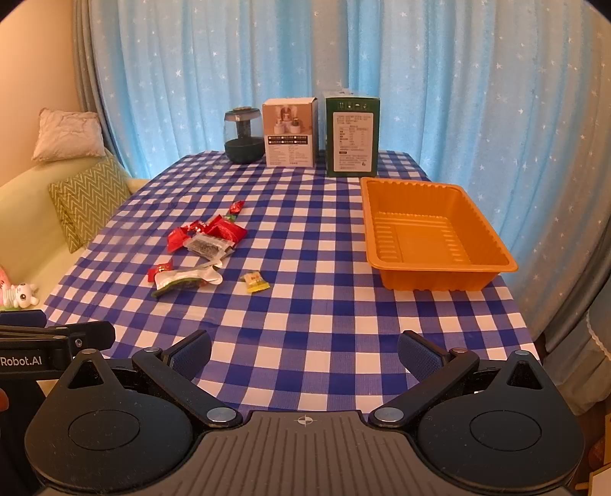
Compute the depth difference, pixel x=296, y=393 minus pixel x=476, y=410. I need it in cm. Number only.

21.8

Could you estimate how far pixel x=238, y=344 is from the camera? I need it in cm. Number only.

32.1

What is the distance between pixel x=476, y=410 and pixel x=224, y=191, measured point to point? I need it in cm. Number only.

66.7

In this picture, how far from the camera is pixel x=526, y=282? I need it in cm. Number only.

101.8

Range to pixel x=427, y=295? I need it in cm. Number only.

36.8

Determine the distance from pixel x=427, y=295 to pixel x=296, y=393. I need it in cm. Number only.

22.1

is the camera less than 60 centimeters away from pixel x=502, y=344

yes

